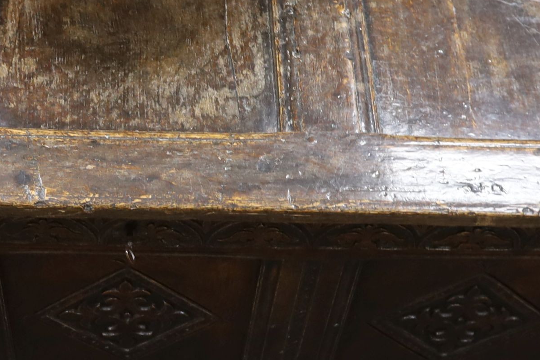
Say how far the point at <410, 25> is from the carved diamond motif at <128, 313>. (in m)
About 0.43 m, straight-line.
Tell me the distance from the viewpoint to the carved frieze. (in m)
Approximately 1.37 m.
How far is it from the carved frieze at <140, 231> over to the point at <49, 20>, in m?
Close to 0.25 m.
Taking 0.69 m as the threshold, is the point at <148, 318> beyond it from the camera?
yep
